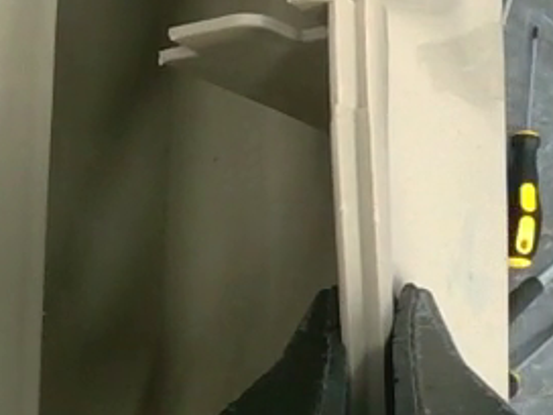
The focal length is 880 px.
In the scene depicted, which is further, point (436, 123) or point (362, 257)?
point (436, 123)

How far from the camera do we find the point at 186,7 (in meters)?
0.203

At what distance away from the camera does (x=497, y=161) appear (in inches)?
6.82

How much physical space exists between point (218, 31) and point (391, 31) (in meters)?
0.027

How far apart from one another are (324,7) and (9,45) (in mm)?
114

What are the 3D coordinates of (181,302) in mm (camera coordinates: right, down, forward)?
(-20, 21, 196)

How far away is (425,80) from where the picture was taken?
14.8 centimetres

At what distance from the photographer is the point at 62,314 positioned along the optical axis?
212 millimetres

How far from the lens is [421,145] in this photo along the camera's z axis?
147 mm

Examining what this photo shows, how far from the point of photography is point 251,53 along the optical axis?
0.467 ft

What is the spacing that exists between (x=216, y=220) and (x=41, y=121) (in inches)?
2.25

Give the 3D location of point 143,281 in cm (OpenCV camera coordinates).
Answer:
(-2.9, 1.7, 20.3)

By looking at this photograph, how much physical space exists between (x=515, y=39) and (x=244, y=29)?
44.6 cm

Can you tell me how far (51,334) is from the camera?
0.696 ft

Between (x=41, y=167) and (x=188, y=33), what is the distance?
91 mm

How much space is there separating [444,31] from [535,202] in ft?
1.283

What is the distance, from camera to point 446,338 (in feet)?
0.376

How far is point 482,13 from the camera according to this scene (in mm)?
165

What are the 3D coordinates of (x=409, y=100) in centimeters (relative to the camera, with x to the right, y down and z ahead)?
(2.2, -1.8, 14.3)
